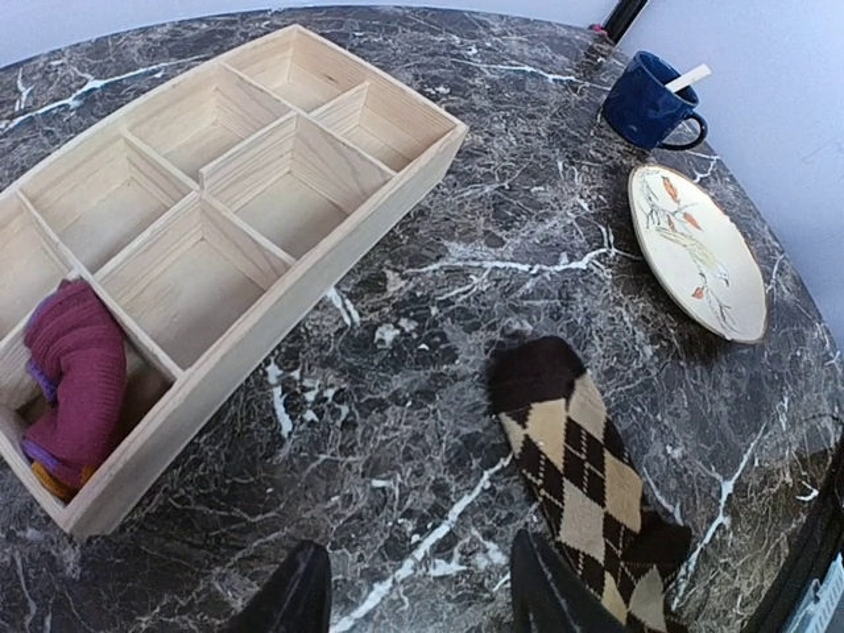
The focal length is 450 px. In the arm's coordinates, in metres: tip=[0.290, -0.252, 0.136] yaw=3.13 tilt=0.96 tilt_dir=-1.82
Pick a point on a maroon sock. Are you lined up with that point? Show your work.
Maroon sock: pixel (73, 388)
Spot straight below the gripper: (337, 548)
Gap right in the picture ≈ -0.119 m
Gap up in the picture ≈ 0.049 m
Picture right, in the arm's axes = (cos(yaw), sin(yaw)) = (cos(3.13), sin(3.13)) = (-1.000, 0.012)
Picture up, in the arm's axes = (-sin(yaw), cos(yaw)) = (-0.012, -1.000)
Move = gap right × picture right + gap up × picture up = -0.119 × (-1.000, 0.012) + 0.049 × (-0.012, -1.000) = (0.118, -0.050) m
New position = tip + move = (0.290, -0.252) + (0.118, -0.050) = (0.408, -0.302) m
Length of the move = √(0.118² + (-0.050)²) = 0.128 m
Lined up (within 0.02 m)? 0.128 ≥ 0.02, so no
